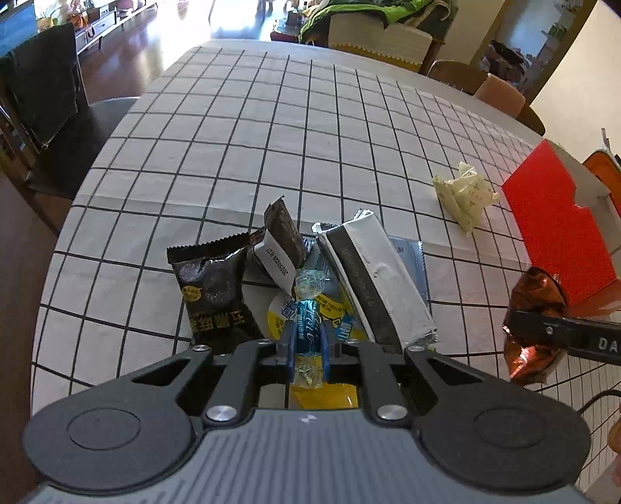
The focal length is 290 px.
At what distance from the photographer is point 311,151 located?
285mm

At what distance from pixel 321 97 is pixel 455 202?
0.218 metres

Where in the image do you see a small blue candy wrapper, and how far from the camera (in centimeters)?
(307,330), 13.1 centimeters

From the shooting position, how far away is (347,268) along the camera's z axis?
0.635 feet

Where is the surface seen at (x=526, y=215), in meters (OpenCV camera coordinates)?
(0.290, -0.056, 0.302)

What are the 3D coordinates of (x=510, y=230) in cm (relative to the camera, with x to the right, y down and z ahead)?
(26.0, -3.5, 30.7)

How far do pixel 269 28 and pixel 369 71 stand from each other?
9.148ft

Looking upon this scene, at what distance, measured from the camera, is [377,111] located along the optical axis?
1.175 ft

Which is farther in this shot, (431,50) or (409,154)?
(431,50)

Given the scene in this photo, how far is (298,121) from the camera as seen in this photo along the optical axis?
0.307m

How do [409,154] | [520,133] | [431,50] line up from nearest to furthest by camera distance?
[409,154] < [520,133] < [431,50]

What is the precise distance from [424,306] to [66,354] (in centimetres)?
25.5

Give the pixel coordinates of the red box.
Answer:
[559, 229]

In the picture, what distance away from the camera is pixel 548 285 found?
6.03 inches

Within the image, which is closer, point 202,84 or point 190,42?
point 202,84

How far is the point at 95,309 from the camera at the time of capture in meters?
0.167

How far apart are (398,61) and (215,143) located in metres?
1.863

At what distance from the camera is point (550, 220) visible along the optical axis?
26.0cm

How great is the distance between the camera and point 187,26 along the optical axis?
2.134 meters
